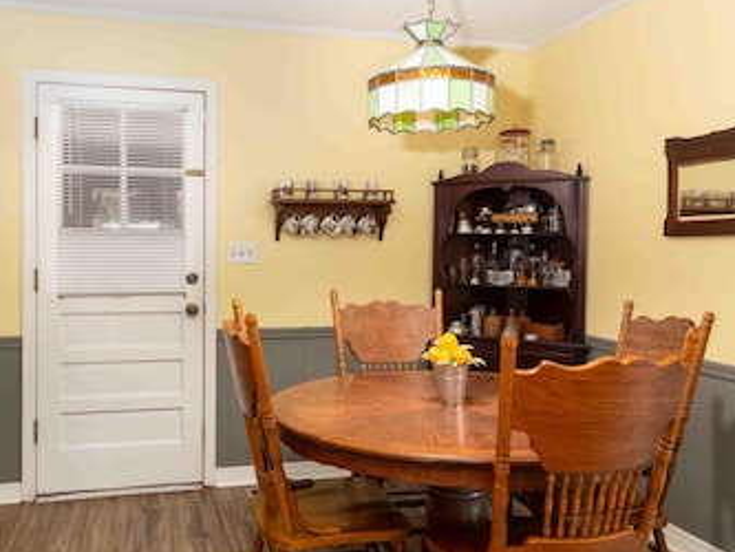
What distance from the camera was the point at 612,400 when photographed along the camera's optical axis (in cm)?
158

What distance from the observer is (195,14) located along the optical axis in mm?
3747

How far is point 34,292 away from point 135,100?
107 cm

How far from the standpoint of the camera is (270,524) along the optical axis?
6.96 feet

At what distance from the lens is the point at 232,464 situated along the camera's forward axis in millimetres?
3856

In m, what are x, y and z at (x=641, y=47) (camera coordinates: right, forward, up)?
(1.19, 3.49, 0.99)

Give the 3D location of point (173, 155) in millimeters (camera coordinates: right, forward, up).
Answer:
(-980, 3781, 599)

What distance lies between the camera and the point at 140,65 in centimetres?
374

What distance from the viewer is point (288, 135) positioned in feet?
13.0

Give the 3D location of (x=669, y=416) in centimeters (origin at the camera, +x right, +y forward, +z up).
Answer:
(65, 168, -31)

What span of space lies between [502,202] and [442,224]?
36 centimetres

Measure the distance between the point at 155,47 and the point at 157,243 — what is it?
3.18ft

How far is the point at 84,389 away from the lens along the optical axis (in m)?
3.66

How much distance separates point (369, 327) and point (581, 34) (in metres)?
1.91

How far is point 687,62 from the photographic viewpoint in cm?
320

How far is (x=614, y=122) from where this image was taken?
3.65 meters

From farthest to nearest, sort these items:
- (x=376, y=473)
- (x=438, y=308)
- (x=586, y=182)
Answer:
(x=586, y=182) → (x=438, y=308) → (x=376, y=473)

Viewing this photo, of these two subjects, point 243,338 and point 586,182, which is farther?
point 586,182

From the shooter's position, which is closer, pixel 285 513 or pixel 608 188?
pixel 285 513

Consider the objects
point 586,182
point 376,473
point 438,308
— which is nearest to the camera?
point 376,473

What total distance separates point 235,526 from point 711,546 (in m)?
1.94

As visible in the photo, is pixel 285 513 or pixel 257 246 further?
pixel 257 246

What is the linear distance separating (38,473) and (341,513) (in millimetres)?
2078
